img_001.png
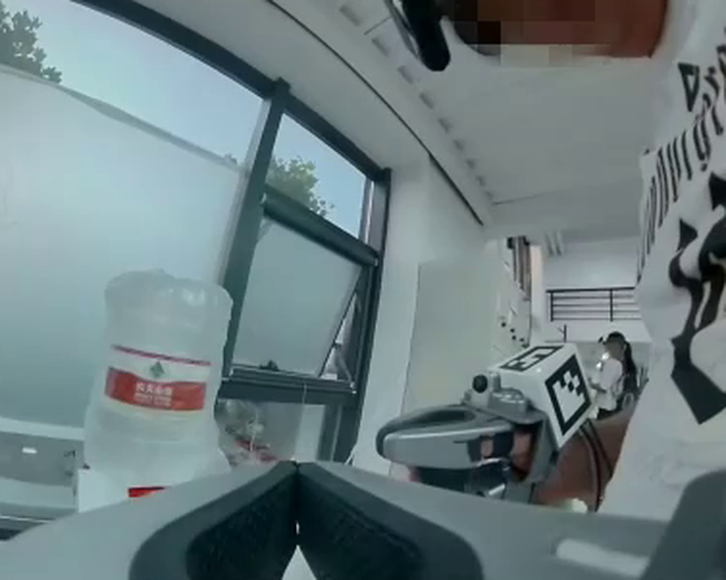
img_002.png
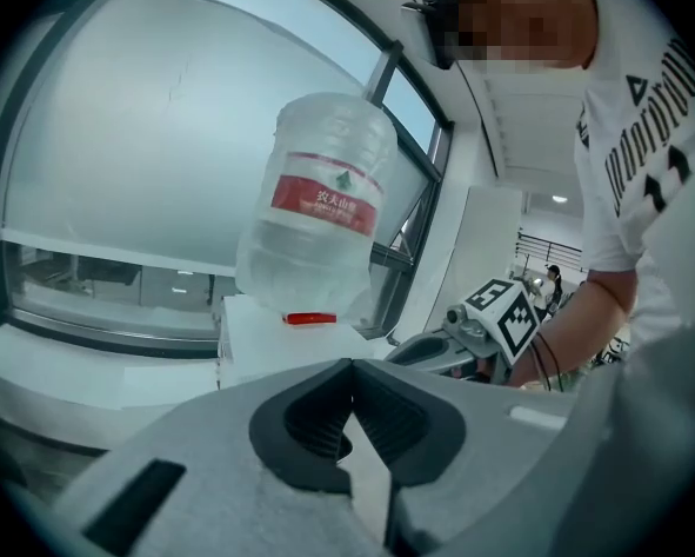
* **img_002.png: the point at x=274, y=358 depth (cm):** 26
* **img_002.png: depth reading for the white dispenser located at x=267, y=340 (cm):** 29
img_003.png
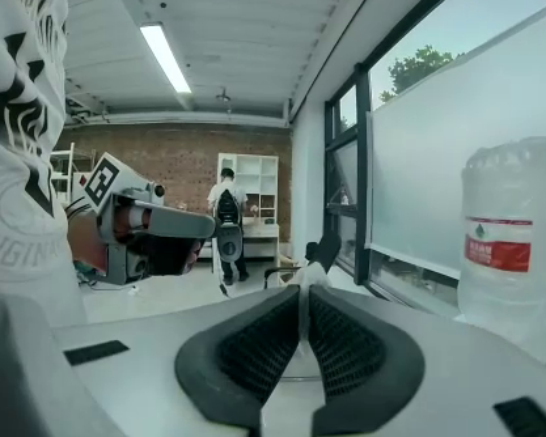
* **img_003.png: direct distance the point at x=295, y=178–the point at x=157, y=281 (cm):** 264
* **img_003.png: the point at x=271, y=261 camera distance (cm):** 348
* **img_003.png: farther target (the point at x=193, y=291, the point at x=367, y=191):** point at x=193, y=291
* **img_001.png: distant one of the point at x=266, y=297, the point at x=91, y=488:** point at x=266, y=297
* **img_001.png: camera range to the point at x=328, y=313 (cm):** 169
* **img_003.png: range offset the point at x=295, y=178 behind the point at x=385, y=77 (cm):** 197
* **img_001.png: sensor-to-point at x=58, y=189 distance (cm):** 64
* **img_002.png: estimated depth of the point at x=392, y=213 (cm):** 134
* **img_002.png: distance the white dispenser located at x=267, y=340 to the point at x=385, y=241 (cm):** 133
